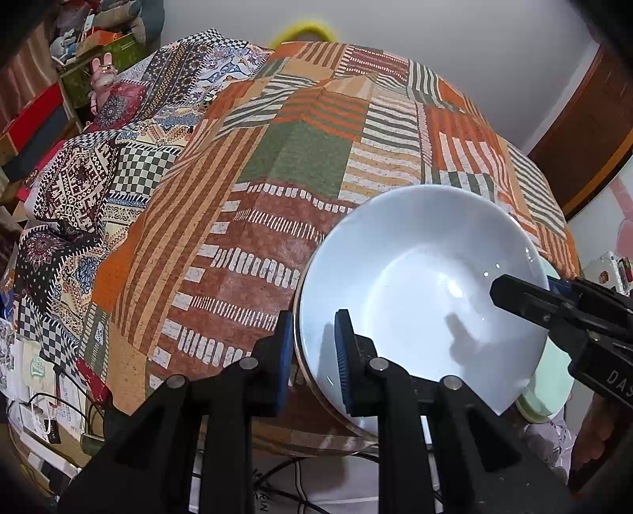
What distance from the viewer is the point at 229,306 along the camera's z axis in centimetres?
16.0

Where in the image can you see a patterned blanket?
(103, 186)

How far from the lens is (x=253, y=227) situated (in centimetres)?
18.7

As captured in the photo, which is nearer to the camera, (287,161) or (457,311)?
(457,311)

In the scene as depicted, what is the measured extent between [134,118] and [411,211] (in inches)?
28.54

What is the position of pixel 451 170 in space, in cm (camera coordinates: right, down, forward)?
(17.0, -10.8, 26.0)

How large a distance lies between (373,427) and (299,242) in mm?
139

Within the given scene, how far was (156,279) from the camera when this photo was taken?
0.18 meters

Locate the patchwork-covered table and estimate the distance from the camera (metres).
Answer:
(301, 166), 0.224 metres

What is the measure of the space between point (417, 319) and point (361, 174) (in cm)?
15.8

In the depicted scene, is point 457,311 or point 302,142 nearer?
point 457,311

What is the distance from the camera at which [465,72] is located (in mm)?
1067

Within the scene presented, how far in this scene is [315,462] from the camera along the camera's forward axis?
0.15 meters

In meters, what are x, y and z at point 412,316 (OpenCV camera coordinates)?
(0.059, 0.038, 0.139)

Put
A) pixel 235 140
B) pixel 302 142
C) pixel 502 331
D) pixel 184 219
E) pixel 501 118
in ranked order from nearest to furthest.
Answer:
pixel 502 331, pixel 184 219, pixel 302 142, pixel 235 140, pixel 501 118

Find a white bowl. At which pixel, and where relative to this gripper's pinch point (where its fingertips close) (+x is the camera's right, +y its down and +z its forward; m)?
(419, 285), offset (0.065, -0.016, 0.013)

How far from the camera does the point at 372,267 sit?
0.14 meters

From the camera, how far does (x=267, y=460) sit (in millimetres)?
151

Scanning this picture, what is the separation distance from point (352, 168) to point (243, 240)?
0.13 metres

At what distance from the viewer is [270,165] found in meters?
0.22
